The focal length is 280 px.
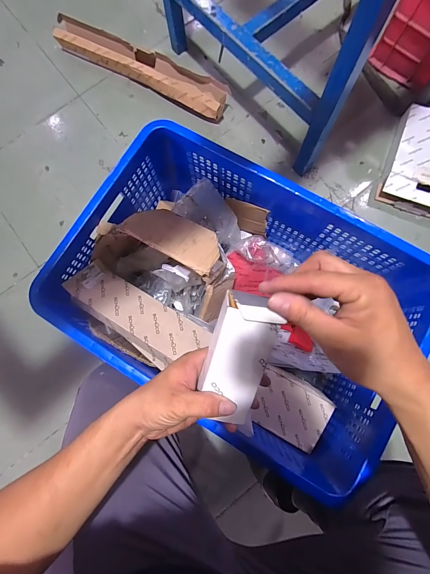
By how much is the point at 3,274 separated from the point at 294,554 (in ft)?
3.123

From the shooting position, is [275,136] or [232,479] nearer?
[232,479]

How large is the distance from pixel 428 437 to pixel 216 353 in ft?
0.591

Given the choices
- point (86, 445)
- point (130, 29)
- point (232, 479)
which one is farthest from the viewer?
point (130, 29)

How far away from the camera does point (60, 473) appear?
11.81 inches

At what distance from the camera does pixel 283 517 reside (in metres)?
0.661

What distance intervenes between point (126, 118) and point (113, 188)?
0.521 meters

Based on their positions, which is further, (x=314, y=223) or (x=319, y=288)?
(x=314, y=223)

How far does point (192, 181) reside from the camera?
0.647 m

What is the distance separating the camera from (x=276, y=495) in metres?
0.612

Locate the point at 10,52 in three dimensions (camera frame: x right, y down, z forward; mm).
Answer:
(-688, -790, 944)

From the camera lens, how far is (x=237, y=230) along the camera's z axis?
636 mm

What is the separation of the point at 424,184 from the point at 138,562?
1.001m

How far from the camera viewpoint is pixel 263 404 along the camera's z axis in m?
0.548

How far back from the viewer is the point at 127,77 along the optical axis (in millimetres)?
905

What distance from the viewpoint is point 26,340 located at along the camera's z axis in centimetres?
77.2

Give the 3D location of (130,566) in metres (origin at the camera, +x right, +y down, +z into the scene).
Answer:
(-0.106, 0.350, 0.351)

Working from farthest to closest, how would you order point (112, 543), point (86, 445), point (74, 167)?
point (74, 167), point (112, 543), point (86, 445)

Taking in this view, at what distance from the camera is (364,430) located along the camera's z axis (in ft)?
1.502

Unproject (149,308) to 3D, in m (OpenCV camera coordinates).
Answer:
(-0.117, 0.039, 0.506)

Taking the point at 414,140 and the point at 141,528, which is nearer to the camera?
the point at 141,528

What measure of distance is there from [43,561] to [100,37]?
120.8cm

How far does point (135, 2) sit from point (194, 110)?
508 millimetres
